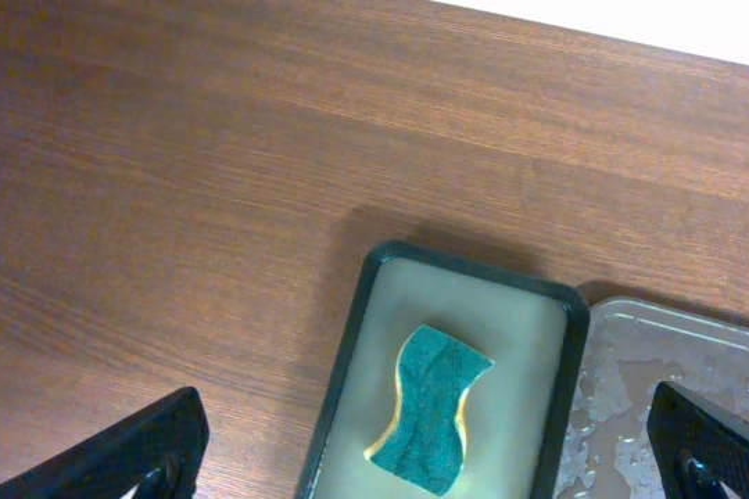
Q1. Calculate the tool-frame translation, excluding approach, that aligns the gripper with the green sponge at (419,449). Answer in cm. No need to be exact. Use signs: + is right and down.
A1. [-1, 22]

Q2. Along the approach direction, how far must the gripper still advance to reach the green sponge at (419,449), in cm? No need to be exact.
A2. 17

